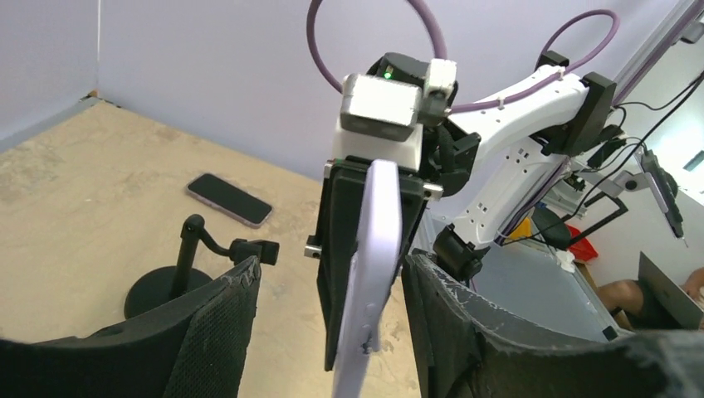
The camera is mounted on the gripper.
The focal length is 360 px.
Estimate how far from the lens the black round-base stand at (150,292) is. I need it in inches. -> Depth: 17 inches.
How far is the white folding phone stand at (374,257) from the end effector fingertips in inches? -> Roughly 1 inch.
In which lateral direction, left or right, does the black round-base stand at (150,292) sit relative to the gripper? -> I'm going with left.
